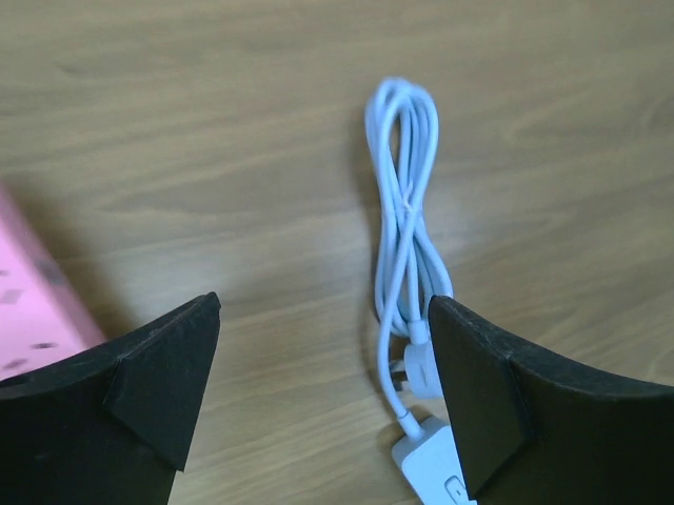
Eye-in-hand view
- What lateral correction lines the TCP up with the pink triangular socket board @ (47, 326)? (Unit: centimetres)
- I'd say 13.3 centimeters left.
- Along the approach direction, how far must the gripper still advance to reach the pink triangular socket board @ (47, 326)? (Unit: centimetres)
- Roughly 1.6 centimeters.
